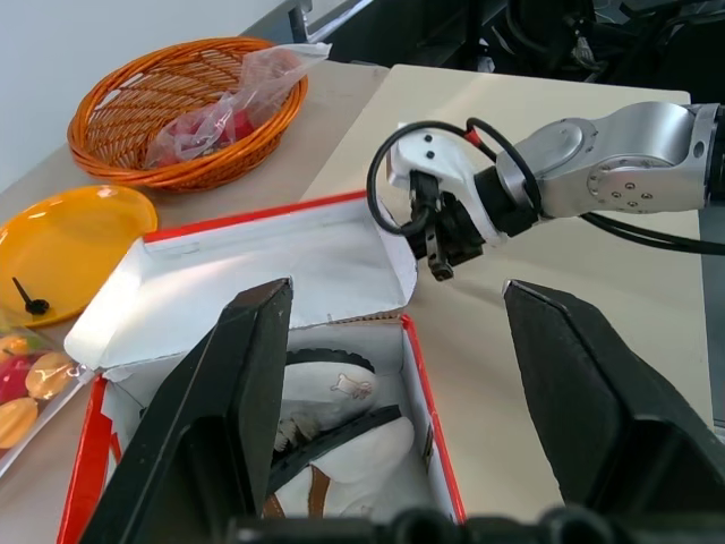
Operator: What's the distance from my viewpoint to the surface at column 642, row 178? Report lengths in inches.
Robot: 9.6
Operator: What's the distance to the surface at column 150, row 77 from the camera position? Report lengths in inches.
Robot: 21.8
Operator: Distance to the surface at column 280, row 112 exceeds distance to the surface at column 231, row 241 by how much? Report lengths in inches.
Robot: 5.3
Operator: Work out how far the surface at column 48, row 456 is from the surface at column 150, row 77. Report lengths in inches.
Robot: 17.7
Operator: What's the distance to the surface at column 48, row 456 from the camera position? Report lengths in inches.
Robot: 12.7
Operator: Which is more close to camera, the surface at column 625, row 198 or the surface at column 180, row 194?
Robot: surface at column 625, row 198
